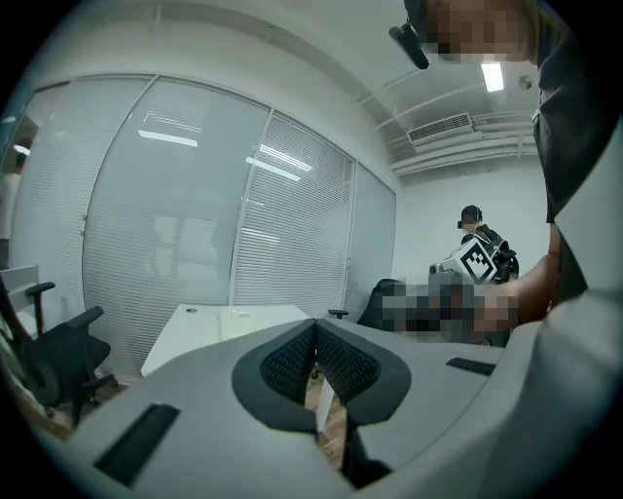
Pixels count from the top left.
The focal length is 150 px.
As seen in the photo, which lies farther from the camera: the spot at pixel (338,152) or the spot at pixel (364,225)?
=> spot at pixel (364,225)
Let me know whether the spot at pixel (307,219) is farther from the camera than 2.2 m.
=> no
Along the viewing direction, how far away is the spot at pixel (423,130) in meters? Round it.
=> 1.3
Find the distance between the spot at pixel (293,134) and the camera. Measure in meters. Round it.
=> 1.1
